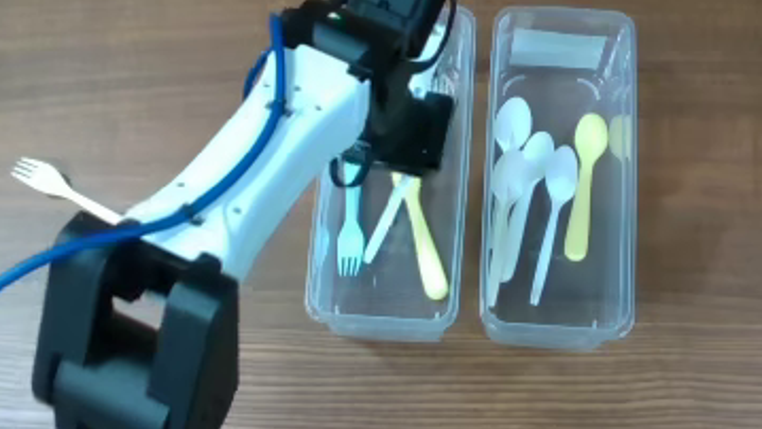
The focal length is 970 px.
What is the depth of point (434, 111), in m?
0.777
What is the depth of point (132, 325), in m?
0.529
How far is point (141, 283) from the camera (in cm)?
51.2
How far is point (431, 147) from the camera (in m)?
0.773
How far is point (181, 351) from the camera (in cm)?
47.3
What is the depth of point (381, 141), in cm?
74.2
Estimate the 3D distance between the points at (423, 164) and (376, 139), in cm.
5.3
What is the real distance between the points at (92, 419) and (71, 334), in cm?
5.0
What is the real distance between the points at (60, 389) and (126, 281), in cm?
6.5
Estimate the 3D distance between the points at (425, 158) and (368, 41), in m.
0.185
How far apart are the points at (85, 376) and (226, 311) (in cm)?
9.1
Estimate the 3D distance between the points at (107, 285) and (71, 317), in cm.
4.2
